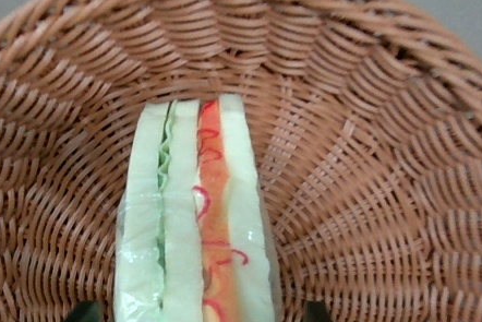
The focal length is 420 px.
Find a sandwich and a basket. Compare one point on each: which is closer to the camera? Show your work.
Sandwich: pixel (194, 272), depth: about 13.7 cm
Basket: pixel (408, 162), depth: about 20.8 cm
Compare the depths: 13.7 < 20.8
Closer to the camera: sandwich
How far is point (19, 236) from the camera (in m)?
0.219
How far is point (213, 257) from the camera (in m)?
0.140
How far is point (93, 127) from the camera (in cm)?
21.2
